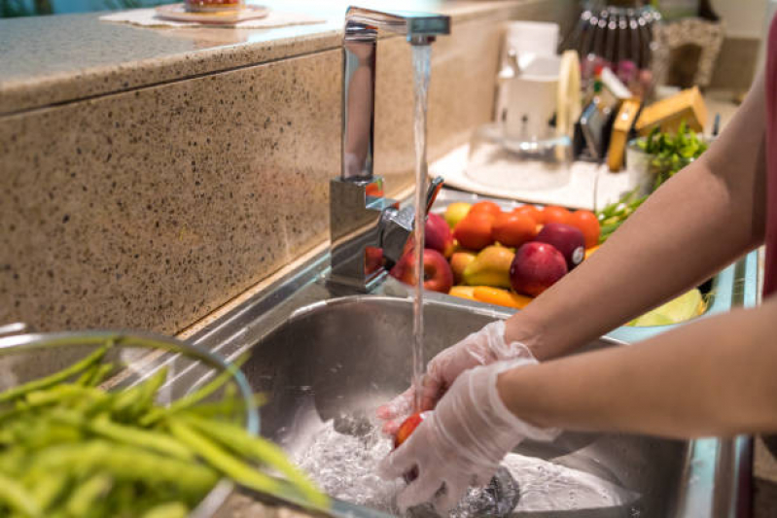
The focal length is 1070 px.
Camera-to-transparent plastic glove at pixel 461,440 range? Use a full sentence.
The distance between the lens and the transparent plastic glove at pixel 461,440 is 0.921m.

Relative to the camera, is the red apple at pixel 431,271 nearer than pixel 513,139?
Yes.

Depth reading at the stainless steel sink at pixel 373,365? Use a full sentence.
The picture puts the stainless steel sink at pixel 373,365 at a depth of 1.218m.

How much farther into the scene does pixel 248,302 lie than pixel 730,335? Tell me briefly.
The range offset of pixel 248,302 beyond pixel 730,335 is 0.416m.

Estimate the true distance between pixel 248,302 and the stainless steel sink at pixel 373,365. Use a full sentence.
A string stretched from pixel 248,302 to the stainless steel sink at pixel 373,365 would measure 0.168m.

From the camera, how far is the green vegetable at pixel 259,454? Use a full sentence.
In camera coordinates, the green vegetable at pixel 259,454 has a depth of 0.708m.

